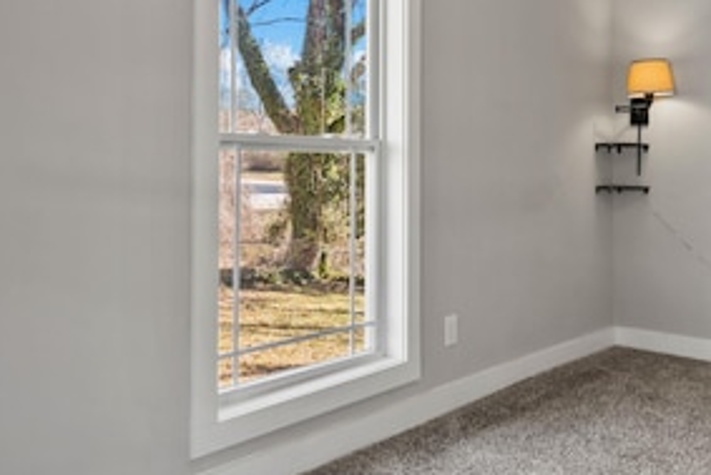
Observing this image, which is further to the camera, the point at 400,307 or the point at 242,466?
the point at 400,307

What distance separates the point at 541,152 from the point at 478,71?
66 centimetres

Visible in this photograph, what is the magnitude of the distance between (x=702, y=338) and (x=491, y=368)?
4.47 ft

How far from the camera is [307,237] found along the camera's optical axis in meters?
2.86

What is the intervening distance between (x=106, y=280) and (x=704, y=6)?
3.41 m

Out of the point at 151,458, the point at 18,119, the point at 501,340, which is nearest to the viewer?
the point at 18,119

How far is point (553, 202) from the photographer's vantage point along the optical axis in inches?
154

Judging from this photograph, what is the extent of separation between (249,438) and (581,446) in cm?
124

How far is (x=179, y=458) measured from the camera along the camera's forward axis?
234 centimetres

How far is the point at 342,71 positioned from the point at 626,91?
2090 millimetres

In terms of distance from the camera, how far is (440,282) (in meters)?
3.25

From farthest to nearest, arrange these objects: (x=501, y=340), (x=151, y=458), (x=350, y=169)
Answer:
(x=501, y=340) → (x=350, y=169) → (x=151, y=458)

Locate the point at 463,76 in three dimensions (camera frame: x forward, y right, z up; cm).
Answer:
(329, 47, 71)

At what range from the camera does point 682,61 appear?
4065mm

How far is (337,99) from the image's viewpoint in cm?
294

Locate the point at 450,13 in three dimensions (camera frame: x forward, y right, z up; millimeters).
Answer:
(3193, 410, 960)

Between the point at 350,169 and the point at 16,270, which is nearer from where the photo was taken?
the point at 16,270

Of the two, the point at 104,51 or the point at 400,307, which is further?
the point at 400,307

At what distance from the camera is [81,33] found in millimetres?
2028

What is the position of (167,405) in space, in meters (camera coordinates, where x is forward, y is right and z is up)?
(2.30, -0.54, -0.48)

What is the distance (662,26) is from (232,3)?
2705 millimetres

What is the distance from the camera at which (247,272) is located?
8.55 ft

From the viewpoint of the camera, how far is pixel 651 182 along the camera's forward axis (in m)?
4.22
